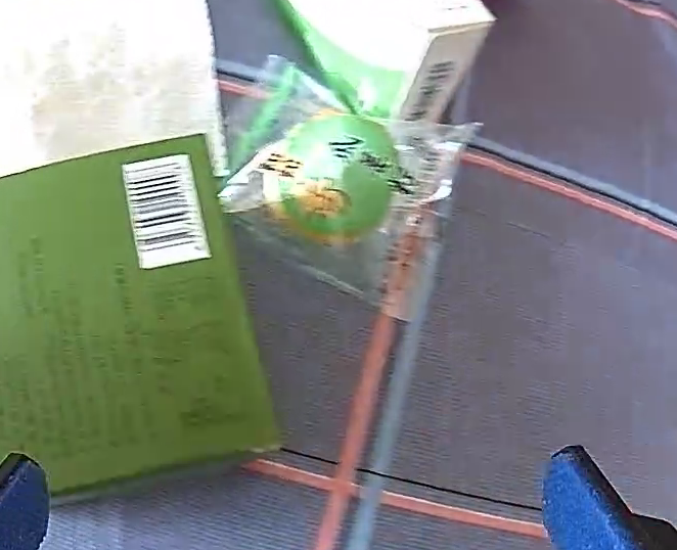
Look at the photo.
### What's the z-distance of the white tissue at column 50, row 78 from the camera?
Approximately 217 millimetres

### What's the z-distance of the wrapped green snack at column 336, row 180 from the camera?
Approximately 224 millimetres

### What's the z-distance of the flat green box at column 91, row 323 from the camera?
Approximately 158 millimetres

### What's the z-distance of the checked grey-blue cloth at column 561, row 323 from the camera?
Approximately 252 millimetres

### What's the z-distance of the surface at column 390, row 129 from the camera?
Approximately 228 millimetres

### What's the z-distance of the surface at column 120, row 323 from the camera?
Approximately 159 millimetres

